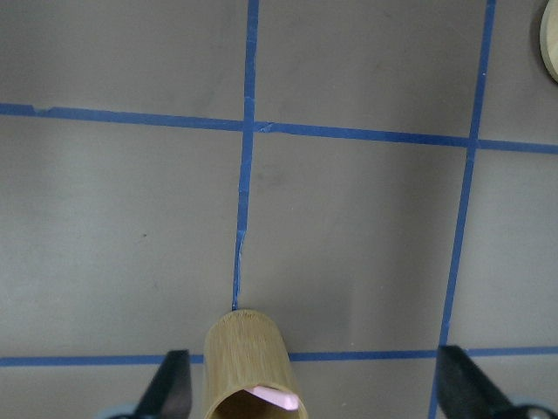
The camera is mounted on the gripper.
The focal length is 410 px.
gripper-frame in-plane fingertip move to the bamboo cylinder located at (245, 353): left 4 cm and down 8 cm
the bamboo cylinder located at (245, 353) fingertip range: 19 cm
